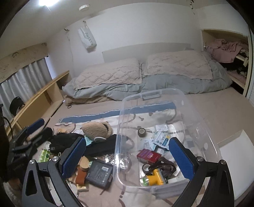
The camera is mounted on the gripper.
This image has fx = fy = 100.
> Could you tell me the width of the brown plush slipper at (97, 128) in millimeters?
The brown plush slipper at (97, 128): about 75 mm.
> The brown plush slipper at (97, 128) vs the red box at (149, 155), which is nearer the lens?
It's the red box.
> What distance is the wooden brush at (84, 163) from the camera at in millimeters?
357 mm.
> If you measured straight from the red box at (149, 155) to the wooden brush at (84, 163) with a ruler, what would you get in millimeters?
Around 283 mm, point to point.
